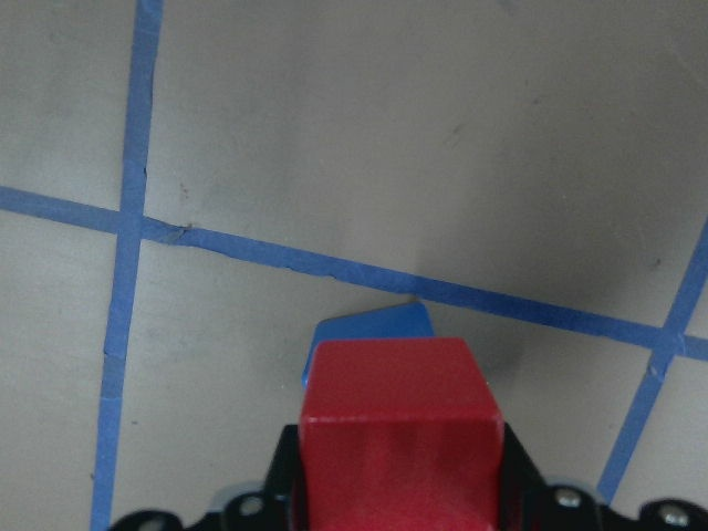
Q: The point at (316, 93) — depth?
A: ~200 mm
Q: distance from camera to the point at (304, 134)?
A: ~205 mm
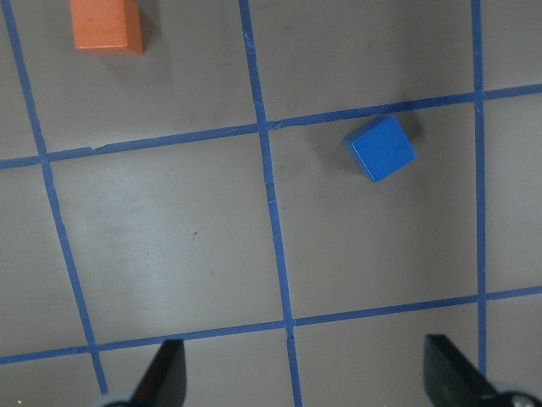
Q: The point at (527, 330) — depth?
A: ~490 mm
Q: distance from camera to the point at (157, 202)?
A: ~450 mm
